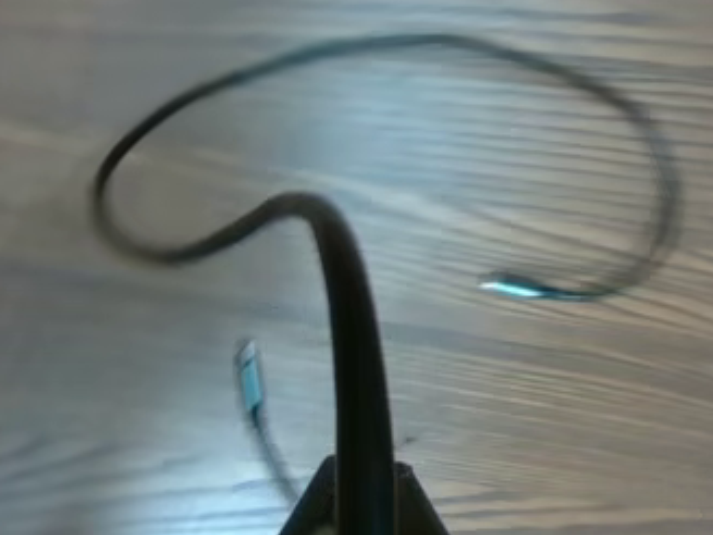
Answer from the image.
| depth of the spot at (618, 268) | 40.4 cm. |
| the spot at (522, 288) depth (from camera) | 39.8 cm. |
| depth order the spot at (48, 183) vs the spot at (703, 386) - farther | The spot at (703, 386). |
